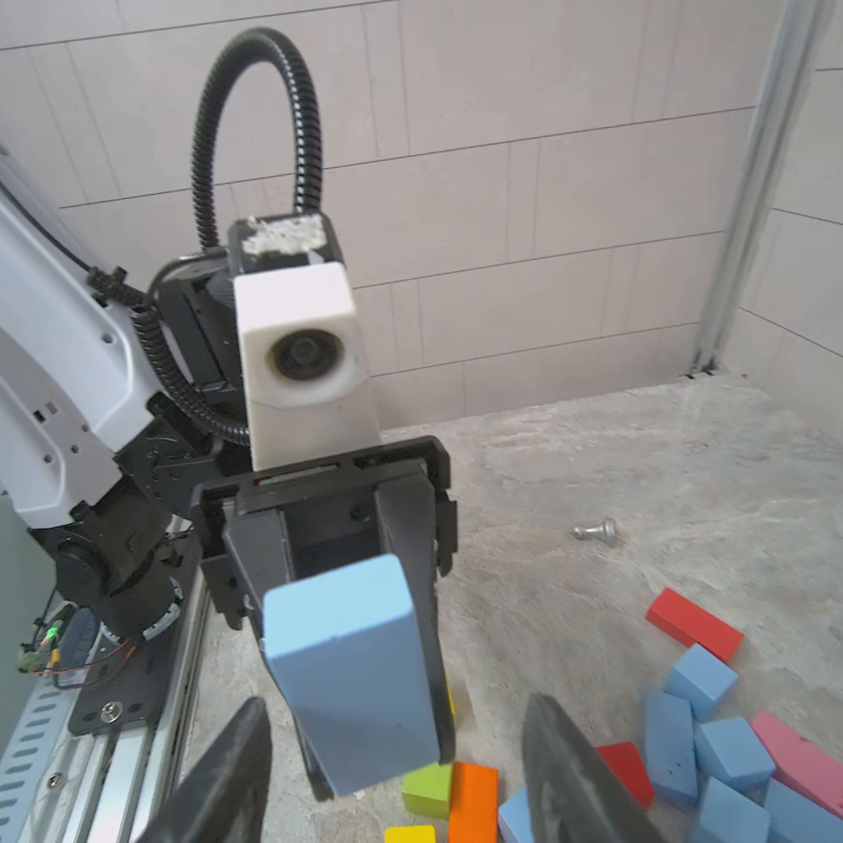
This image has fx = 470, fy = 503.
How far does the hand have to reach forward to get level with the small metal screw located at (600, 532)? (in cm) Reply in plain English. Approximately 32.6 cm.
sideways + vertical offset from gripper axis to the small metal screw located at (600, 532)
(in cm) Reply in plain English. You'd move 20.1 cm to the right and 19.4 cm down.
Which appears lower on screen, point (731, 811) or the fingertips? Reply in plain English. Point (731, 811) is lower in the picture.
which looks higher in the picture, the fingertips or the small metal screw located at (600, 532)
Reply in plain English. The small metal screw located at (600, 532) is higher in the picture.
